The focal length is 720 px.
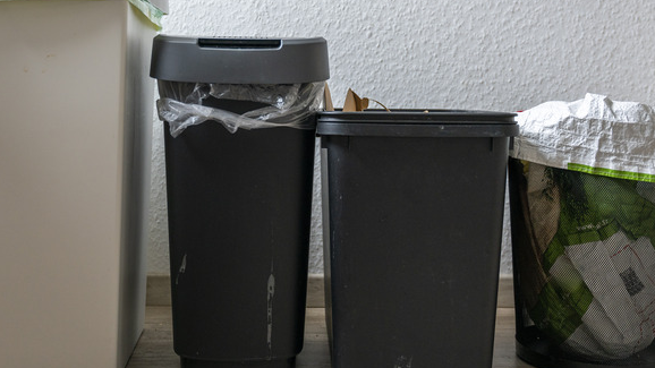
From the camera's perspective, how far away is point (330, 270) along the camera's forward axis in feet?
5.19

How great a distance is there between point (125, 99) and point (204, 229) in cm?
32

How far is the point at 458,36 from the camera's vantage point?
2139mm

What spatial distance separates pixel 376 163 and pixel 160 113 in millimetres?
469

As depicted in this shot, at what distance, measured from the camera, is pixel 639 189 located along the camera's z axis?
158 centimetres

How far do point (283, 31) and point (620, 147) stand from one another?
1.01 m

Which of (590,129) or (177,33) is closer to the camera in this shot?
(590,129)

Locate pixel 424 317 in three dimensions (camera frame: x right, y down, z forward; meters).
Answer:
(0.20, 0.28, 1.52)

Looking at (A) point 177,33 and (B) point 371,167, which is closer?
(B) point 371,167

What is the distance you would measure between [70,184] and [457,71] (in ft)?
3.89

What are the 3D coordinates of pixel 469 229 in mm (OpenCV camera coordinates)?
(296, 94, 1509)

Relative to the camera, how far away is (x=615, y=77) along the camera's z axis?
2182 millimetres

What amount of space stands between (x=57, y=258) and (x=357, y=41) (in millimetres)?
1078

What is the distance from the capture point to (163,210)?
7.09 feet

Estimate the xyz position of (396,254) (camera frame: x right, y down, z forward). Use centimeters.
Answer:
(14, 15, 151)

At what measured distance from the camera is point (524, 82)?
85.3 inches

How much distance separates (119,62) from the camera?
4.72 feet

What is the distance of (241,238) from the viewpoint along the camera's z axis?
1.53m

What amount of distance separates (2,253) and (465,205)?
3.13 ft

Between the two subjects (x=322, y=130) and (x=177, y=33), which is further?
(x=177, y=33)

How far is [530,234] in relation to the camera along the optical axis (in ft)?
5.54
